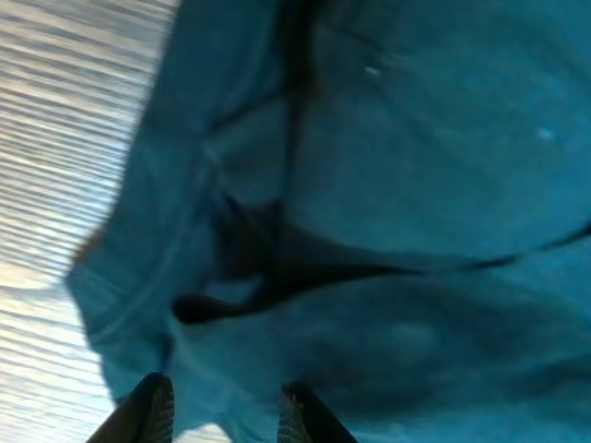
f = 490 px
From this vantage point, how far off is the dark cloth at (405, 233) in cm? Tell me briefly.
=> I'd say 11.2 cm.
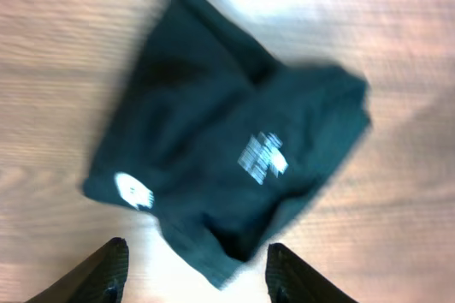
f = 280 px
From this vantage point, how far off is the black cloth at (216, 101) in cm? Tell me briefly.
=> I'd say 16.7 cm.
